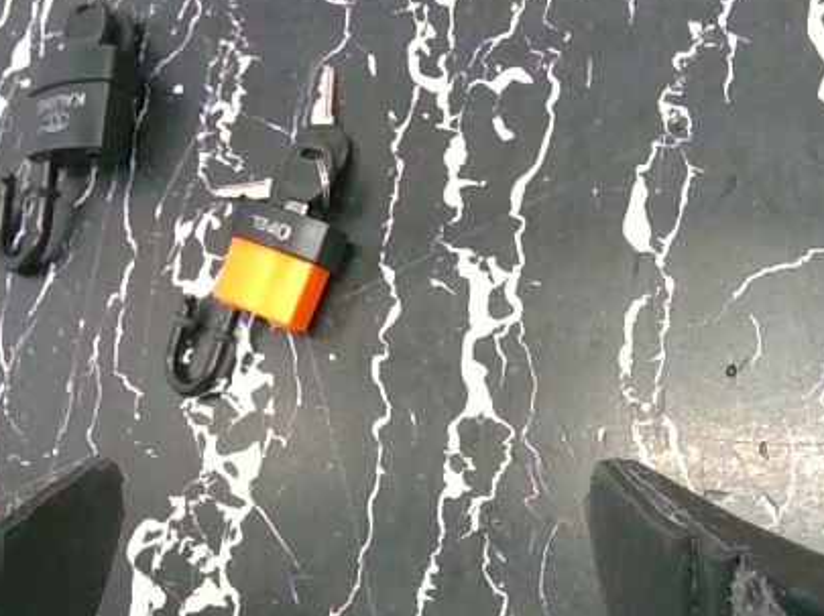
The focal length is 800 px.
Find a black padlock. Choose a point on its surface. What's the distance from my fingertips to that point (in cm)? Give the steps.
Where the fingertips would meet: at (352, 473), depth ≈ 14.9 cm
Black padlock: at (84, 90), depth ≈ 35.9 cm
Ahead = object depth - fingertip depth = 35.9 - 14.9 = 21.0 cm
Right of the fingertips ≈ -13.3 cm
Down from the fingertips ≈ -14.9 cm
Distance = √(ahead² + right² + down²) = √(21.0² + (-13.3)² + (-14.9)²) = 29.0 cm
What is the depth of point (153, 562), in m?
0.32
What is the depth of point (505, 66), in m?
0.30
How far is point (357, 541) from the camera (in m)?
0.29
